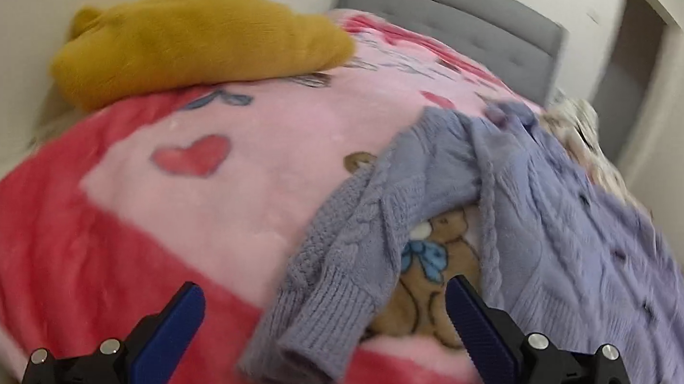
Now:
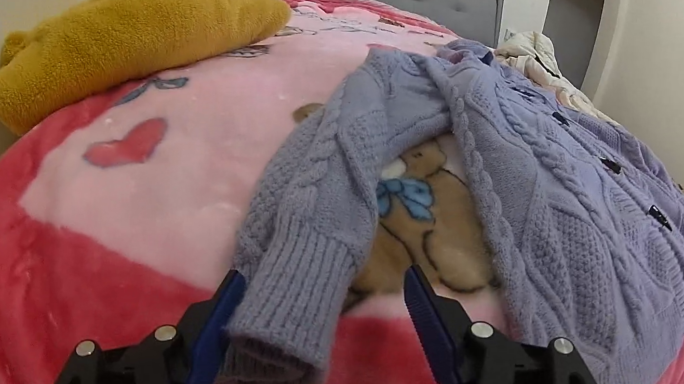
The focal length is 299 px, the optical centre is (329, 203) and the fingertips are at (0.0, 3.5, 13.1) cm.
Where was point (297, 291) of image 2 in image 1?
[333, 326]
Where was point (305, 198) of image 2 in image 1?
[349, 254]
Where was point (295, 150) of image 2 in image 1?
[344, 204]
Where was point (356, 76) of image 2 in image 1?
[406, 139]
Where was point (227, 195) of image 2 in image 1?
[279, 227]
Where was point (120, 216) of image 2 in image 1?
[183, 224]
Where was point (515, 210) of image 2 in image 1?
[511, 289]
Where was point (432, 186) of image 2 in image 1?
[449, 252]
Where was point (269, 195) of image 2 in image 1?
[319, 240]
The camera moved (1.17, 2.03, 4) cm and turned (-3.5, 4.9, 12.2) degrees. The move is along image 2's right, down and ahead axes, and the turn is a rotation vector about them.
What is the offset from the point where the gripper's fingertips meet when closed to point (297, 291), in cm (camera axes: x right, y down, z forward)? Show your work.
In image 1: (333, 326)
Lens distortion: too large to triangulate
Depth ≈ 10.2 cm
Right of the camera = (x - centre x) * depth / focal length = (297 - 329) * 10.2 / 299 = -1.1 cm
Down from the camera = (y - centre y) * depth / focal length = (291 - 203) * 10.2 / 299 = 3.0 cm
From the fingertips = (right, down, depth) - fingertips = (-1.1, 3.0, 10.2) - (0.0, 3.5, 13.1) = (-1.1, -0.5, -2.9) cm
Would the fingertips close on that exact spot? maybe
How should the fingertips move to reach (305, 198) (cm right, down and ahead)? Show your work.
In image 1: (349, 254)
Lens distortion: small
Corrected for the turn = (349, 254) rotated by (3.5, -4.9, -12.2) degrees = (332, 233)
Shift in y = 233 - 198 = 35 px
Pixels from centre = 233 - 203 = 30 px
Depth = (focal length * move down - pixels from centre * move ahead) / shift = (299 * 2.03 - 30 * 4) / 35 = (606.97 - 120) / 35 = 486.97 / 35 = 13.9 cm
Right of the camera = (x - centre x) * depth / focal length = (305 - 329) * 13.9 / 299 = -1.1 cm
Down from the camera = (y - centre y) * depth / focal length = (198 - 203) * 13.9 / 299 = -0.2 cm
From the fingertips = (right, down, depth) - fingertips = (-1.1, -0.2, 13.9) - (0.0, 3.5, 13.1) = (-1.1, -3.7, 0.8) cm
Would the fingertips close on that exact spot? no
